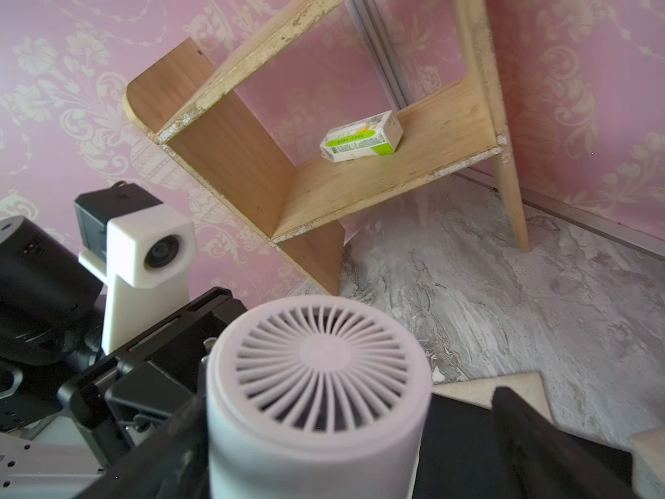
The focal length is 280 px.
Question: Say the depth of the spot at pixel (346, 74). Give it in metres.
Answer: Maybe 0.600 metres.

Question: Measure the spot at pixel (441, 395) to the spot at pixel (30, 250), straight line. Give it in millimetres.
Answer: It's about 454 millimetres.

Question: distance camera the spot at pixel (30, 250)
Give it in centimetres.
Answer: Maybe 18.2 centimetres.

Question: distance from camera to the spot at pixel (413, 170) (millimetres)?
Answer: 383 millimetres from the camera.

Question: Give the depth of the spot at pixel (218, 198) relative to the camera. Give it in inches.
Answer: Roughly 17.6 inches from the viewpoint.

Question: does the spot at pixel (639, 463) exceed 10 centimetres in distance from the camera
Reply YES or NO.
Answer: YES

